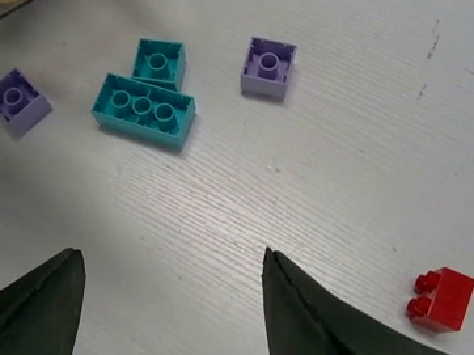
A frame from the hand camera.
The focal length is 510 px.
How long is the teal plastic brick at 145,112 at its longest point? Answer in centimetres. Format: JSON
Answer:
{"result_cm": 6.7}
Depth estimate for the teal plastic brick at 145,112, please. Answer in centimetres. Format: JSON
Answer:
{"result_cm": 34.2}
I'm about to grab the teal plastic brick at 145,112. How wide is it? Answer in centimetres. Format: JSON
Answer:
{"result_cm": 3.7}
Give me the range from the camera to the lavender plastic brick at 20,105. Answer in centimetres. Format: JSON
Answer:
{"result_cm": 35.7}
Distance of the teal plastic brick at 145,112 relative to the lavender plastic brick at 20,105? Answer in centimetres. Format: JSON
Answer:
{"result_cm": 9.1}
